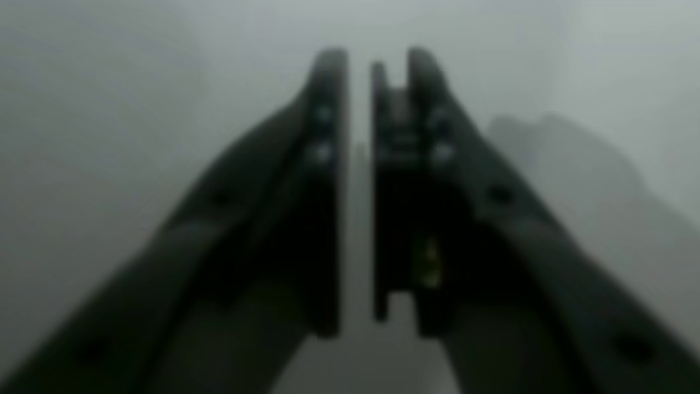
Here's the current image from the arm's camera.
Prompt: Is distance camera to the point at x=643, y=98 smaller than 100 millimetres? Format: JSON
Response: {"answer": false}

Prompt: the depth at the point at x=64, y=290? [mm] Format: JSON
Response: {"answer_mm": 210}

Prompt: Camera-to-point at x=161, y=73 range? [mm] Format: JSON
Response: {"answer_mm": 184}

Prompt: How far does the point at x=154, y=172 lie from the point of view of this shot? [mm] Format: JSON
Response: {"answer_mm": 192}

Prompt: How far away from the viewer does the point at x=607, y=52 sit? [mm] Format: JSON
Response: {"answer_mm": 152}

